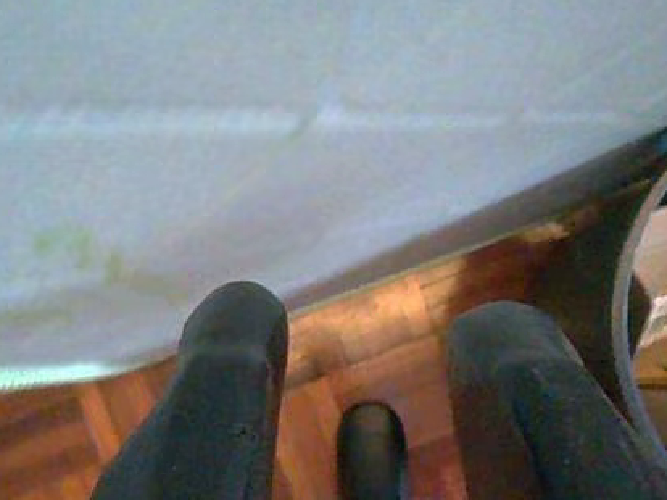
> Find the real distance, not the image one, between the surface at <10, 479> and the surface at <78, 233>. In inches, please. Use a full sentence.
The Euclidean distance from the surface at <10, 479> to the surface at <78, 233> measures 22.5 in.
> In terms of distance from the camera, by what margin does the surface at <10, 479> exceed the surface at <487, 362> in inches? Use a full sentence.
From the viewpoint, the surface at <10, 479> is farther than the surface at <487, 362> by approximately 21.9 in.
> What's the range from the camera to the surface at <596, 489> in inches? Use a full sentence.
The surface at <596, 489> appears at a camera distance of 2.4 in.
> When you look at this photo, can you tell me which of the two, the surface at <123, 236> or the surface at <115, 187>, is positioned farther away from the camera that took it? Use a full sentence.
Seen from the camera, of the surface at <123, 236> and the surface at <115, 187> the further one is the surface at <123, 236>.
> hey which is further back, the surface at <78, 233> or the surface at <606, 121>
Use a full sentence.
When the surface at <78, 233> and the surface at <606, 121> are compared by camera distance, the farther is the surface at <606, 121>.
> Could you tell me how far apart the surface at <606, 121> and the surface at <487, 362> really are in inches? Use a full sentence.
The surface at <487, 362> lies at a distance from the surface at <606, 121> of about 10.1 in.
> Measure how far the surface at <596, 489> and the surface at <115, 187> are from each other. In inches, please. Use a full sentence.
From the surface at <596, 489> to the surface at <115, 187> it is 5.4 in.
